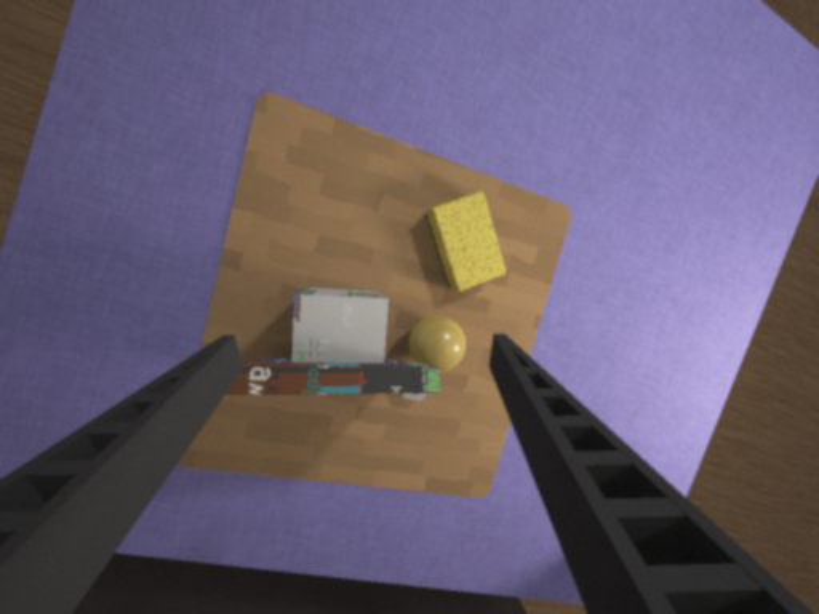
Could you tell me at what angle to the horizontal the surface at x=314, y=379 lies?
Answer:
14°
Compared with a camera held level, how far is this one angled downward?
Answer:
76°
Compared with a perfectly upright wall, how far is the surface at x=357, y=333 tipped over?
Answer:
90°
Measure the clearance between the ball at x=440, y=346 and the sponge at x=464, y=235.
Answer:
2.9 cm
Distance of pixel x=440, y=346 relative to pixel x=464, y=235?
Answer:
11.1 cm
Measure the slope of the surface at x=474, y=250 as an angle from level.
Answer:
0°
